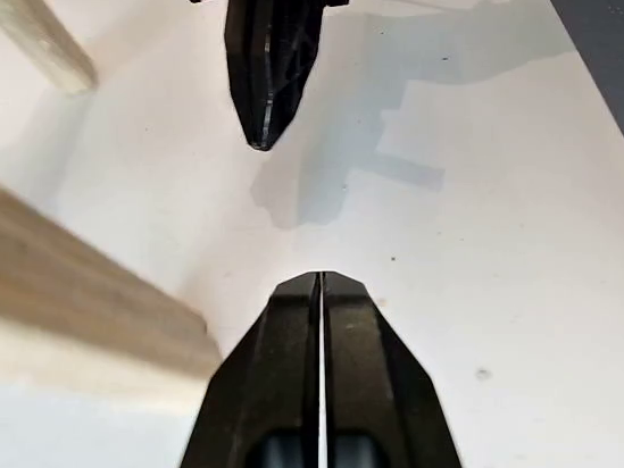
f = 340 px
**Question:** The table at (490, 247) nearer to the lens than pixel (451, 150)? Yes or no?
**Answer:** yes

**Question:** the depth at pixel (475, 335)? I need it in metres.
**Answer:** 0.132 metres

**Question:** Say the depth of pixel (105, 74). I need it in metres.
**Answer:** 0.228 metres

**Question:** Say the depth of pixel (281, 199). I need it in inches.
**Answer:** 6.7 inches

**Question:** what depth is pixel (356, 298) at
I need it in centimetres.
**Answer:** 7.5 centimetres

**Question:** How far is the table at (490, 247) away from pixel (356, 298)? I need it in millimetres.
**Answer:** 106 millimetres

